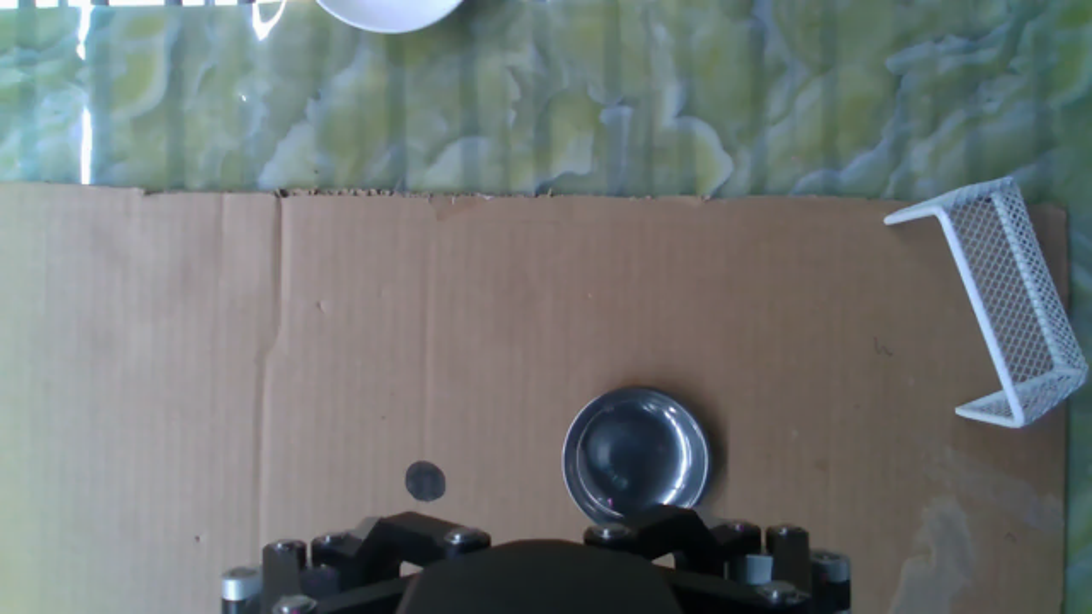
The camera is 41 centimeters above the table.
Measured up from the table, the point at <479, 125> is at 0 centimeters.
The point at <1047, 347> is 4 centimeters above the table.
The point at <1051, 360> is 4 centimeters above the table.
